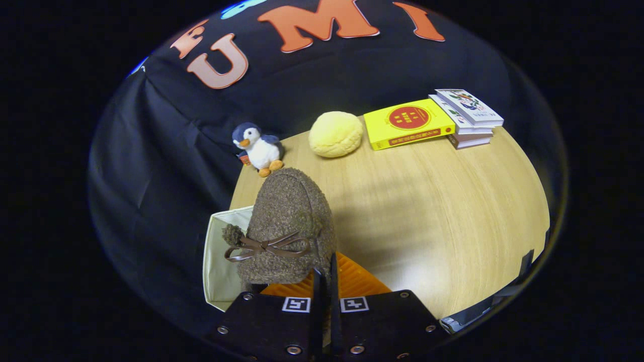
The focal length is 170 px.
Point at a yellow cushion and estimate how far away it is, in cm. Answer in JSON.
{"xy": [335, 133], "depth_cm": 43.8}
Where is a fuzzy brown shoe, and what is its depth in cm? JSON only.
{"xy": [289, 226], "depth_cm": 13.2}
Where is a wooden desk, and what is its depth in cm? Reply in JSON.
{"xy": [443, 211], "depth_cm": 31.3}
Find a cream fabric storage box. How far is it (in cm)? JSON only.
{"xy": [218, 261], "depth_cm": 28.5}
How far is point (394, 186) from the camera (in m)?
0.398
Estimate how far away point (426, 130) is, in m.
0.384
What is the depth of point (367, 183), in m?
0.436
